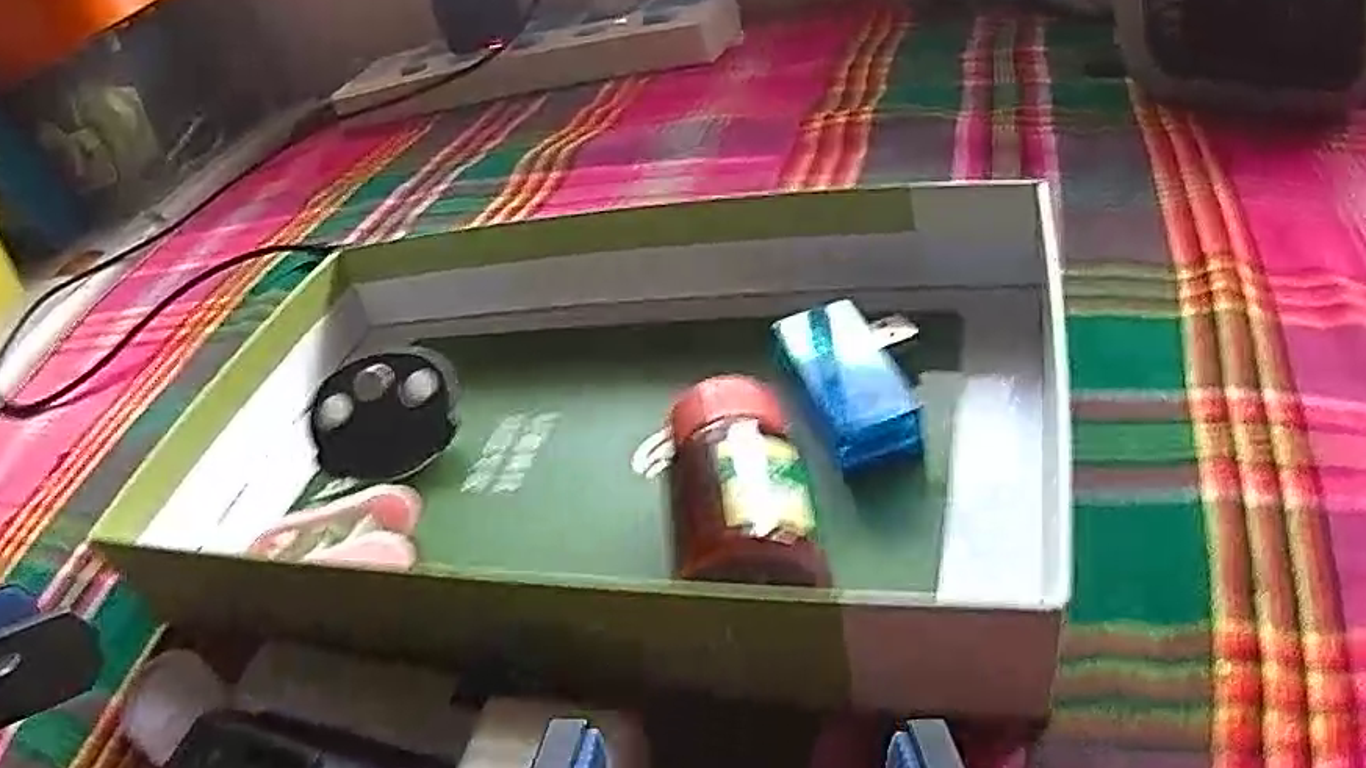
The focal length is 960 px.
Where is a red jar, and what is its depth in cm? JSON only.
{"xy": [745, 484], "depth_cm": 19.2}
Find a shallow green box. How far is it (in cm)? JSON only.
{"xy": [589, 628], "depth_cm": 18.0}
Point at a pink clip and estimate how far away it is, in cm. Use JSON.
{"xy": [346, 534], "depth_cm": 23.2}
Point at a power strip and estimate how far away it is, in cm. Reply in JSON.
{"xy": [557, 46], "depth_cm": 49.7}
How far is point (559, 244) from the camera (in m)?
0.295
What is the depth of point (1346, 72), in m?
0.304
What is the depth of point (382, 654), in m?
0.208
